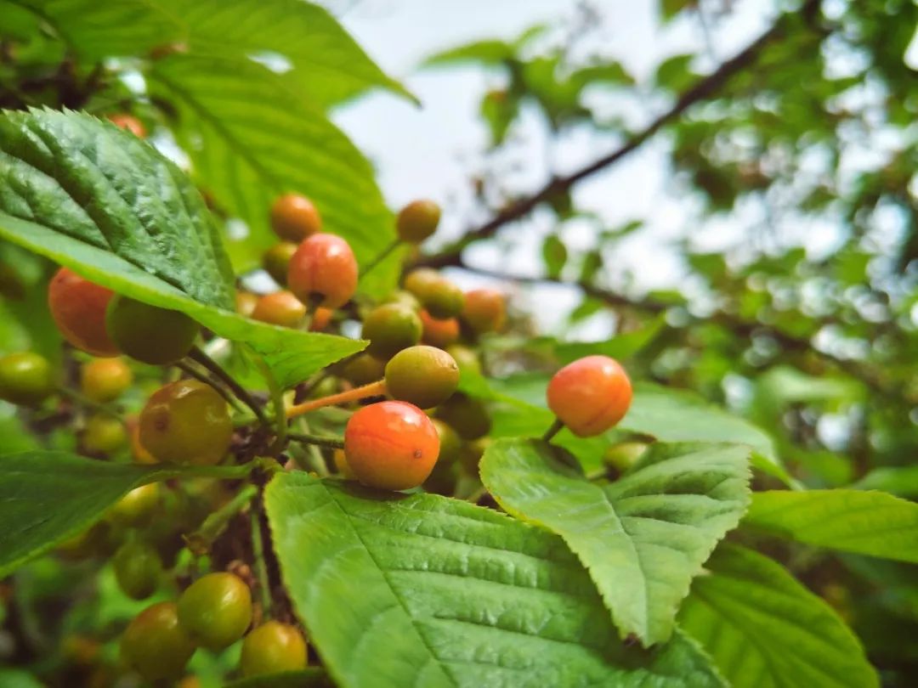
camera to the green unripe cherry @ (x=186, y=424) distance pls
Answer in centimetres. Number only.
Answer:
14.6
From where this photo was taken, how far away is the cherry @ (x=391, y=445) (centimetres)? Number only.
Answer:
14.1
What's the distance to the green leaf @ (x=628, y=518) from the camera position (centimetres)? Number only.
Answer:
14.8
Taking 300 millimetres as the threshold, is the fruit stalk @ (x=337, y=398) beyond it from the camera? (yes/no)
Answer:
No.
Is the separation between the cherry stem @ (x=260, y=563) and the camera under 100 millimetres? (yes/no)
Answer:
No.
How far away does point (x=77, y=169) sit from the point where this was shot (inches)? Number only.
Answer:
5.4
